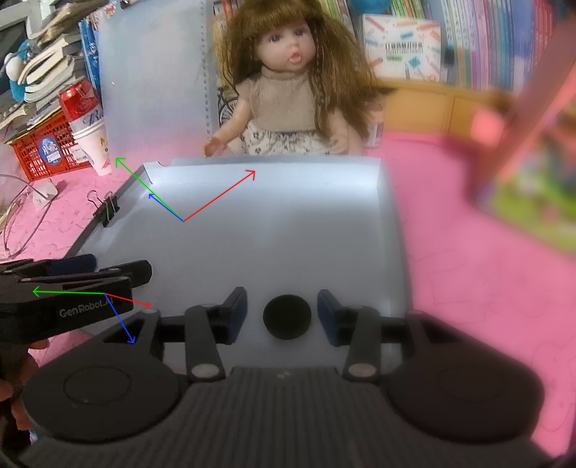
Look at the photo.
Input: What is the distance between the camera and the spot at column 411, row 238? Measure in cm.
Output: 22.7 cm
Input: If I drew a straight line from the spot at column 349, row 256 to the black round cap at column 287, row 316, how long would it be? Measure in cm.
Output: 7.3 cm
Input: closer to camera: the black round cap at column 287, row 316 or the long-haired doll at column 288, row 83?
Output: the black round cap
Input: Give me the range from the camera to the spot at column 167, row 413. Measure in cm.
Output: 4.0 cm
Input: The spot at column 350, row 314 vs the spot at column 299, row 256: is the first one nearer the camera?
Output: yes
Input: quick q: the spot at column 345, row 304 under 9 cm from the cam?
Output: no
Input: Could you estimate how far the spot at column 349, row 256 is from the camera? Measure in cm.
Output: 21.6 cm
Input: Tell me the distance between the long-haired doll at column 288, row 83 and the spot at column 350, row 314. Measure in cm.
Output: 27.7 cm
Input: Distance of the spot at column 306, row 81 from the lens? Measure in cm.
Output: 27.8 cm
